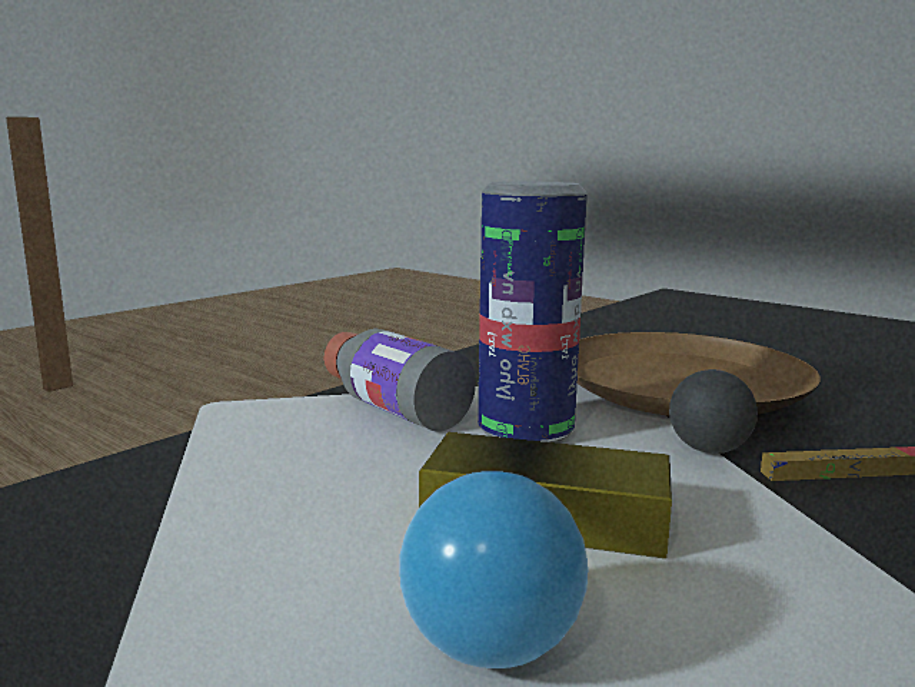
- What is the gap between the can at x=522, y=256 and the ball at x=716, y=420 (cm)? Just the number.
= 4.8
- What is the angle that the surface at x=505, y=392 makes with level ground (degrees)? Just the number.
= 90
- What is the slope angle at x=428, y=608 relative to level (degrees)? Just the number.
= 89
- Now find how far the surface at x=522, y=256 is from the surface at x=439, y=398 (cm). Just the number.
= 9.3
